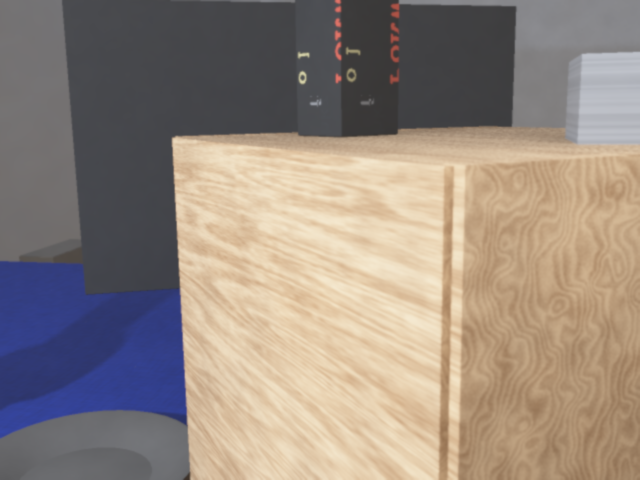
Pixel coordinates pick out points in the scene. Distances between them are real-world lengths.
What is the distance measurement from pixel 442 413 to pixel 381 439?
1.59 inches

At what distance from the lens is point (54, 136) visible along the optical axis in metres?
3.77

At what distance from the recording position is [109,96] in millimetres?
851

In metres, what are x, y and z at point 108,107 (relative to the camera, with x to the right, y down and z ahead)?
(-0.259, -0.163, 0.853)

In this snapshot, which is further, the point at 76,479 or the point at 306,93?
the point at 76,479

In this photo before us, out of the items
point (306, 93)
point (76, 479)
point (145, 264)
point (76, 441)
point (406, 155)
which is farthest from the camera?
point (145, 264)

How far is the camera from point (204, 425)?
44.6cm

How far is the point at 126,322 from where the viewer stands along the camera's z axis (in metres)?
1.07

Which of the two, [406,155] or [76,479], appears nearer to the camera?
[406,155]

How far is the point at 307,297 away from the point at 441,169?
107 mm

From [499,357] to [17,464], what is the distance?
54.8 centimetres

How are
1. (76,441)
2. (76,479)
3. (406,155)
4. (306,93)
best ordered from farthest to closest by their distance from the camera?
(76,441) → (76,479) → (306,93) → (406,155)

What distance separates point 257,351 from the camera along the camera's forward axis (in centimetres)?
34.7

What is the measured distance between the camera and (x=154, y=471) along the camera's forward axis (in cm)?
61.4

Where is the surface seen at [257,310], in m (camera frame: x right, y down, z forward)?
(-0.031, 0.035, 0.342)

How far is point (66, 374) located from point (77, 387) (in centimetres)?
5.0

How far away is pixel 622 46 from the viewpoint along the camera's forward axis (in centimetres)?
280.9

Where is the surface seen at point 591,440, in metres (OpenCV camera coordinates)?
(0.093, 0.069, 0.239)

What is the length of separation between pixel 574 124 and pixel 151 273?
682 millimetres

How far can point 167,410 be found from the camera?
2.465 ft

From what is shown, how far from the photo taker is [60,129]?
3795mm

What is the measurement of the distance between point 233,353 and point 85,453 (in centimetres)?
34.8

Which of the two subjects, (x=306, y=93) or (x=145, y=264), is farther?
(x=145, y=264)
